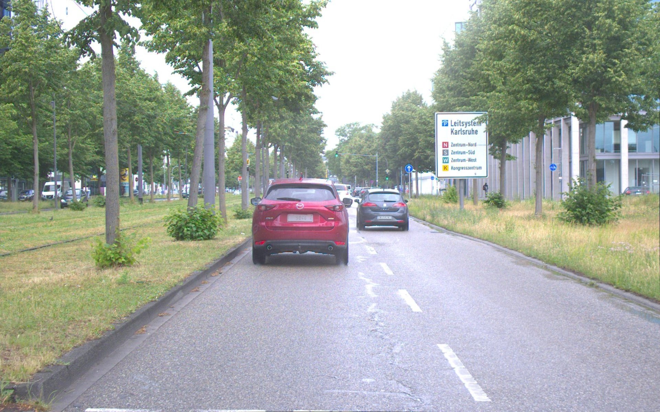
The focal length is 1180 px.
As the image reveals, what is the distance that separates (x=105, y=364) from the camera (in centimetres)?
972

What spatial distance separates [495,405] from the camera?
8.24 metres

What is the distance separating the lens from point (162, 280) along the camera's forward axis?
52.9 feet

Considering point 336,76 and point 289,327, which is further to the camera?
point 336,76

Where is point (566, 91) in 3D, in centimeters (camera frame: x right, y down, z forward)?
(790, -364, 3894)

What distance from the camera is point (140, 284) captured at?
15355mm

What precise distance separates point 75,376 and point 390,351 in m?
3.23

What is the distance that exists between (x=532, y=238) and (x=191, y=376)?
65.6 ft

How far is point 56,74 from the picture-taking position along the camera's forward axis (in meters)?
58.5

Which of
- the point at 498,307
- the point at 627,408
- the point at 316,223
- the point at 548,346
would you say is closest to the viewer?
the point at 627,408

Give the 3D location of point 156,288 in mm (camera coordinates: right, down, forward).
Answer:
(-2152, 1080, 14799)

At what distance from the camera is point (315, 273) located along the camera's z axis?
65.6 ft

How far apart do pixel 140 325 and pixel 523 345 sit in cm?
376

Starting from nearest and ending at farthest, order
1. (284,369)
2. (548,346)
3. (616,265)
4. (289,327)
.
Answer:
(284,369), (548,346), (289,327), (616,265)

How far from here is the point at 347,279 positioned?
744 inches

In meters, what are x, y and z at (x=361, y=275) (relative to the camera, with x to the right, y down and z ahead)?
(0.57, 1.22, 19.72)

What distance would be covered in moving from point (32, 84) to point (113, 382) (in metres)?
49.0

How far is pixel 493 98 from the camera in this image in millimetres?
55369

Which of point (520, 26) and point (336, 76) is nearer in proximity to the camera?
point (520, 26)

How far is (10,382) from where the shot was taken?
312 inches

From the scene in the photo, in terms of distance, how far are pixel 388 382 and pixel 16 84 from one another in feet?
169

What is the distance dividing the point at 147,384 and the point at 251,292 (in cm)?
759
